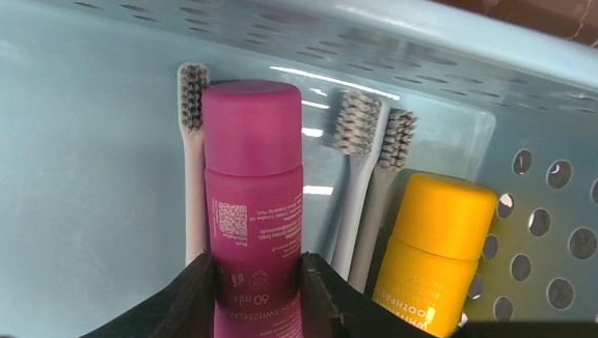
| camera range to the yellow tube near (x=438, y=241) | 141 millimetres |
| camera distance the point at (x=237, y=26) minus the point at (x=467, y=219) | -40 millimetres |
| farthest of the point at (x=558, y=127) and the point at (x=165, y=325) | The point at (x=558, y=127) |
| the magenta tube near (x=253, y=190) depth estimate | 123 millimetres |
